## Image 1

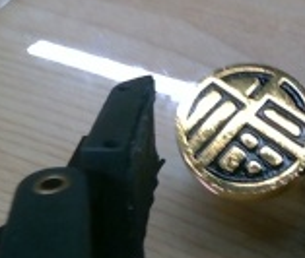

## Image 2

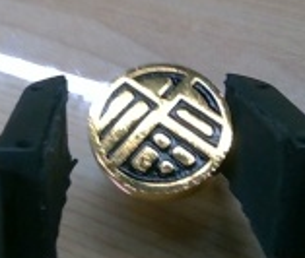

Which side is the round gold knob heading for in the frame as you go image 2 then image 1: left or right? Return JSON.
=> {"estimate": "right"}
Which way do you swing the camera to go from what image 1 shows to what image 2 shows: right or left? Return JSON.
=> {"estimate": "right"}
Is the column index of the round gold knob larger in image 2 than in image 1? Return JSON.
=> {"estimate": "no"}
